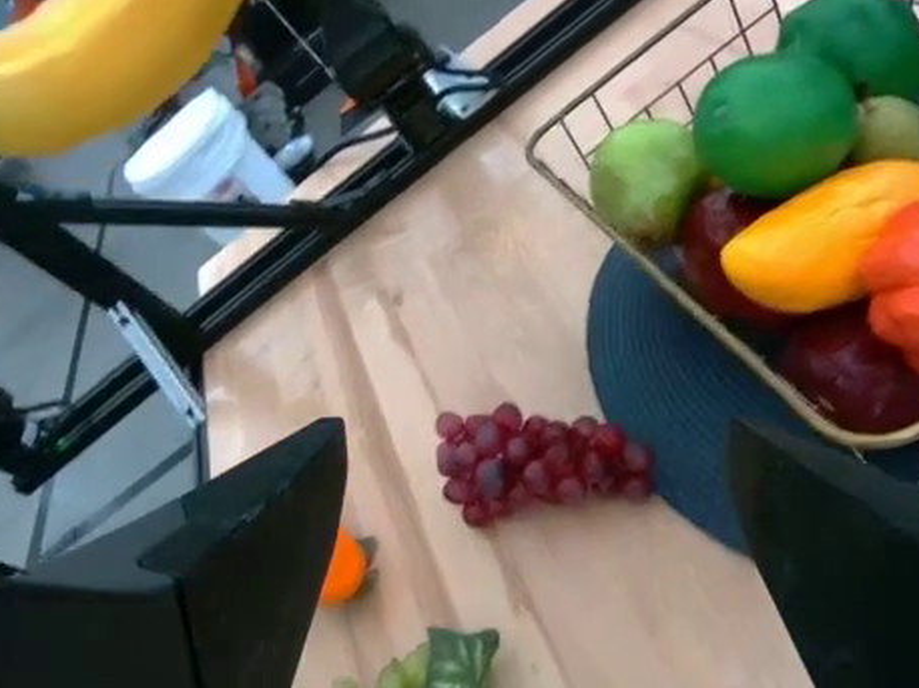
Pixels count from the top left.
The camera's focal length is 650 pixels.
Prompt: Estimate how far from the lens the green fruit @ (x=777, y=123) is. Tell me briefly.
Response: About 28.8 centimetres from the camera.

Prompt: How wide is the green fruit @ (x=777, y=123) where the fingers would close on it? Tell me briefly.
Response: 7.3 centimetres

